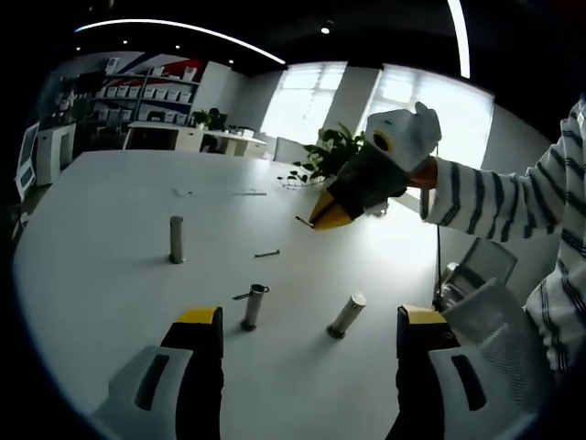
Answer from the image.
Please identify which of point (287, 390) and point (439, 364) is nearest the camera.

Point (439, 364)

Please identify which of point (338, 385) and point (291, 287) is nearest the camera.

Point (338, 385)

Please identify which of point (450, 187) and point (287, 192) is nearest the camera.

Point (450, 187)

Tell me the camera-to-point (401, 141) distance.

16.3 cm

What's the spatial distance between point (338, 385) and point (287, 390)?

5.6 cm

